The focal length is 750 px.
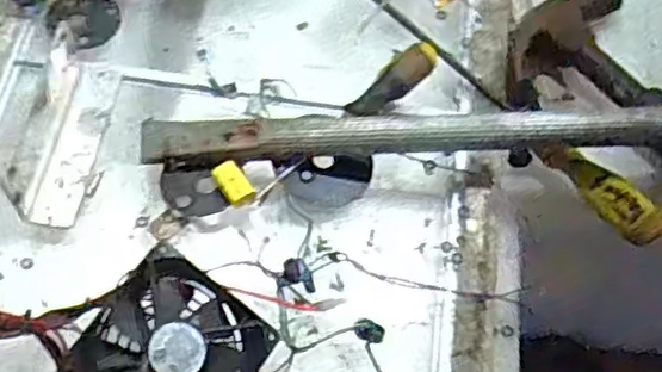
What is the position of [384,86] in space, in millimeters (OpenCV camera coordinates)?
(38, -69, 547)

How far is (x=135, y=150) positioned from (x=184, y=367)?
0.591 feet

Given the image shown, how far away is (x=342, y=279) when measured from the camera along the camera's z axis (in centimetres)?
48.9

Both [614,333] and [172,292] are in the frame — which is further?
[614,333]

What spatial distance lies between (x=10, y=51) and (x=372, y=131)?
0.285m

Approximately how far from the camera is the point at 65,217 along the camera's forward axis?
499mm

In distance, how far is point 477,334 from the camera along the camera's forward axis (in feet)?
1.569

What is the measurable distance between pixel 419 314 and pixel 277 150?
14.4 centimetres

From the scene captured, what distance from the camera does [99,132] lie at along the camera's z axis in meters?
0.536

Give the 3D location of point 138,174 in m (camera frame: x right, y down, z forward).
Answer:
(-0.133, -0.007, 0.517)

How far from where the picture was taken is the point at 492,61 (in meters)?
0.585

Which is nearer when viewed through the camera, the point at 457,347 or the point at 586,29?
the point at 457,347

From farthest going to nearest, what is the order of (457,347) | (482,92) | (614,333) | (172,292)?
(614,333) > (482,92) > (457,347) > (172,292)

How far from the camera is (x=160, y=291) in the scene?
16.68 inches

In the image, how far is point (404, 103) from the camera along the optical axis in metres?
0.574

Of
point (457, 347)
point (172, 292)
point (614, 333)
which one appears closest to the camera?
point (172, 292)

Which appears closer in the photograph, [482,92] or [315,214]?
[315,214]

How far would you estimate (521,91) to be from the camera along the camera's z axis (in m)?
0.576

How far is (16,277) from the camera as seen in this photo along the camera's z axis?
477mm

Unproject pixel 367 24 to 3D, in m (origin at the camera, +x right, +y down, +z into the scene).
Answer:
(0.028, -0.124, 0.606)

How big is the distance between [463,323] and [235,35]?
0.282 meters

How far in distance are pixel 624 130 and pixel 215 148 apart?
0.874 ft

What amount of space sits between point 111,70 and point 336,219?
0.687 feet
